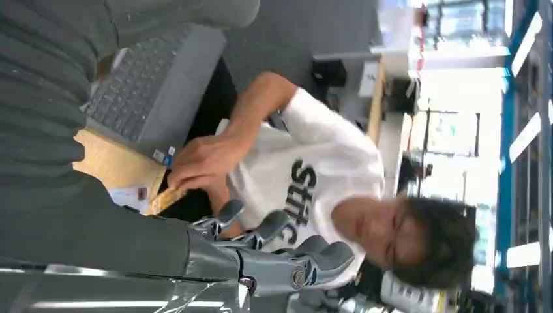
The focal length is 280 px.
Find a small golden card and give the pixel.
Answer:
(164,199)

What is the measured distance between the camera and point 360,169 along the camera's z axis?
2.041ft
